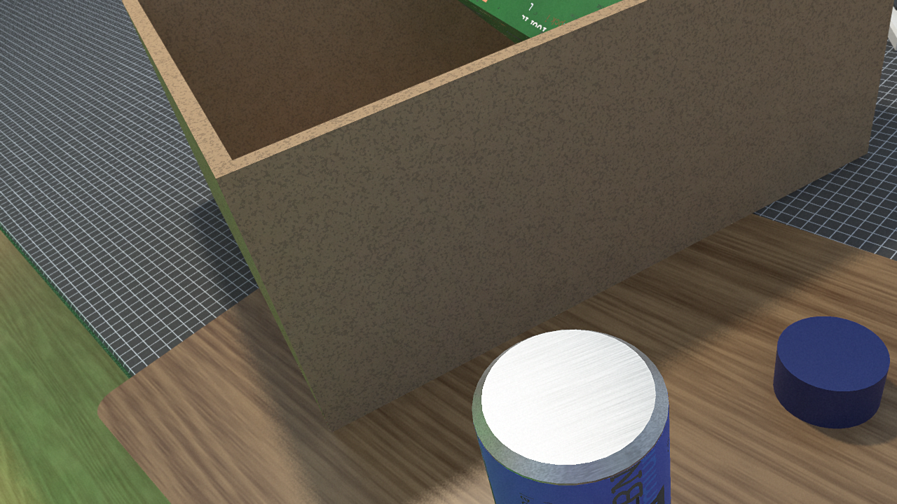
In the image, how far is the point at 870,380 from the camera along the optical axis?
35.0cm

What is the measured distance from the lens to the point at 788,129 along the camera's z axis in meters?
0.471

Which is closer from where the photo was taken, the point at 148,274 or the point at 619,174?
the point at 619,174

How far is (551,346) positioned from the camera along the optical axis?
27.5 cm

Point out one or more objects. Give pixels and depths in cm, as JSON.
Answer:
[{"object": "cylinder", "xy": [830, 372], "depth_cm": 35.8}]

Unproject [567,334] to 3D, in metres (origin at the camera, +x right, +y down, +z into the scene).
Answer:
(0.043, 0.030, 0.278)

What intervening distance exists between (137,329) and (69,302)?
81mm

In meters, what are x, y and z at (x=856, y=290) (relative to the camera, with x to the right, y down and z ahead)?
(0.228, 0.022, 0.430)

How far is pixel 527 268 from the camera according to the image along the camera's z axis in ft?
1.405

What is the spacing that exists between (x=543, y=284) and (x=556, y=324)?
0.029 metres

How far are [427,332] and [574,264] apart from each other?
9.6cm

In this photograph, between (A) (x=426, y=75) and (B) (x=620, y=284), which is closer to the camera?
(B) (x=620, y=284)

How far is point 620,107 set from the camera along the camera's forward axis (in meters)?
0.400

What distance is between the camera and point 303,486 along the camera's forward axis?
15.68 inches

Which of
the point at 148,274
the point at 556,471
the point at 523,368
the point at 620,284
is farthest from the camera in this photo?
the point at 148,274

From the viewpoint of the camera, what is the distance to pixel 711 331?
0.427 meters

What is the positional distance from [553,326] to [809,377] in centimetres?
14.3

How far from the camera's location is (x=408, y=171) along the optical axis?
1.180 feet
